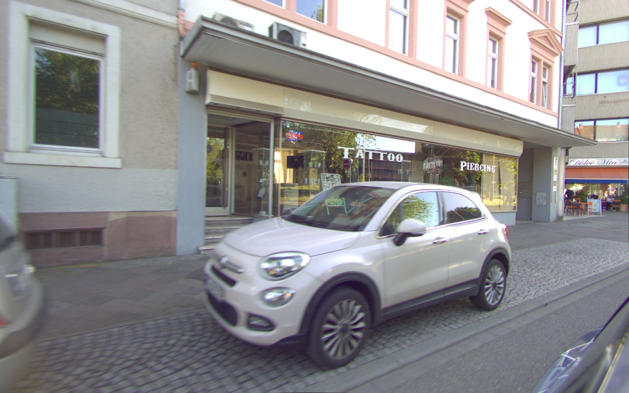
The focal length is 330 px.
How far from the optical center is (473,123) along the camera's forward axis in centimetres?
1136

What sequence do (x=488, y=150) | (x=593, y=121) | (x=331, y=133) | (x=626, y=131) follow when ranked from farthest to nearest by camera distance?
1. (x=593, y=121)
2. (x=626, y=131)
3. (x=331, y=133)
4. (x=488, y=150)

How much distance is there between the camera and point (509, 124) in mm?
11496

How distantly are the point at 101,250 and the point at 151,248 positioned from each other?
2.50 feet

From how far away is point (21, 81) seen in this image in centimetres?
491

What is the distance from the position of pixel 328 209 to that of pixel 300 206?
0.79m

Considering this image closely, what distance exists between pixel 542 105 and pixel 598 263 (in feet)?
33.9

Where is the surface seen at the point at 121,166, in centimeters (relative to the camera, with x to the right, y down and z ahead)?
(-326, -43, 563)

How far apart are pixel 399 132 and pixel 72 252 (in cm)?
807

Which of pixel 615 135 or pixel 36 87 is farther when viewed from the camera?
pixel 615 135

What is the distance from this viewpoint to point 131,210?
571cm

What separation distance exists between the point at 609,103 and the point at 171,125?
34236mm

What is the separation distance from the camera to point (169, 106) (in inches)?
239

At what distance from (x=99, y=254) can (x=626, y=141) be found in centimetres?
3562

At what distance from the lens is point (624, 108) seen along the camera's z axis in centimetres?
2599

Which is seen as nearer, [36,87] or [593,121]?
[36,87]

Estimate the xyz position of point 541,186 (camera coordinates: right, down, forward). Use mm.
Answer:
(11419, -303, 16043)

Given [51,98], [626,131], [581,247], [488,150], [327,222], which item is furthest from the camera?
[626,131]

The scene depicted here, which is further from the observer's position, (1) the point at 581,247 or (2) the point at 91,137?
(1) the point at 581,247

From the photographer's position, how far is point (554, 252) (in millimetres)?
7985

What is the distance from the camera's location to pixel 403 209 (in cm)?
332

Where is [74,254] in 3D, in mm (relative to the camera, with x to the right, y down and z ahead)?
(-3825, 968, 5285)

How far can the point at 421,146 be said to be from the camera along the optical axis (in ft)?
56.9
